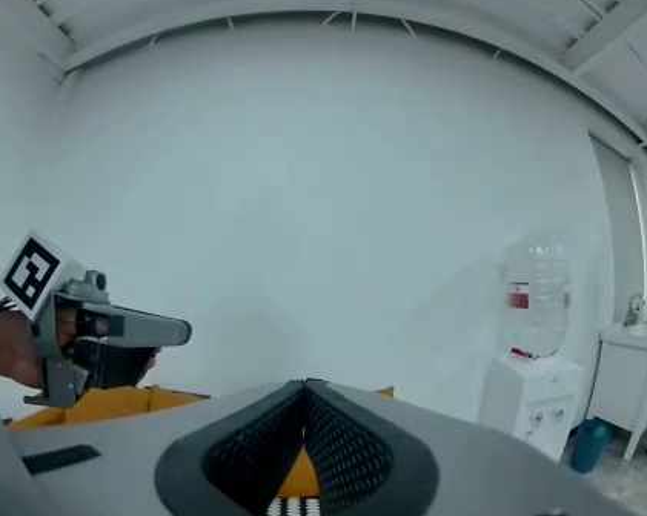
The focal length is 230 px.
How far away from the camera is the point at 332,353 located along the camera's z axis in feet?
3.123

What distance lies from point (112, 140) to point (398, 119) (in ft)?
5.245

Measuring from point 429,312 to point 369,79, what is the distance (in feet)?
4.057

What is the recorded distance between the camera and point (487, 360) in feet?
3.262

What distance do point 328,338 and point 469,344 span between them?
69.5cm

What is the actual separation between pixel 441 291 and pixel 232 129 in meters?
1.254

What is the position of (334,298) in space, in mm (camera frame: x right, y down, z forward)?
(46, 172, 971)

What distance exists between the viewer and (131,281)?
91.3 centimetres

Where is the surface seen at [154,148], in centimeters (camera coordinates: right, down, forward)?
(-87.2, -58.2, 97.2)

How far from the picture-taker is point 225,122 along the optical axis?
1006 mm

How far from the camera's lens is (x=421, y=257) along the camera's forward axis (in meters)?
1.012

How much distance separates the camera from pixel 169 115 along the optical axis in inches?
39.03

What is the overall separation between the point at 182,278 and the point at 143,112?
1.012 metres

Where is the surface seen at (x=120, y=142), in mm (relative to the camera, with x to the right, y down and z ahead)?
(-1135, -670, 962)

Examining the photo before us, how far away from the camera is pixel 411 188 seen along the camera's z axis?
103.6cm

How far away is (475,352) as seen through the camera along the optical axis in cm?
99.3

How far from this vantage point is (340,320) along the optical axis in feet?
3.168

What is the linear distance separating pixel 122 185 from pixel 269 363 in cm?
118.2
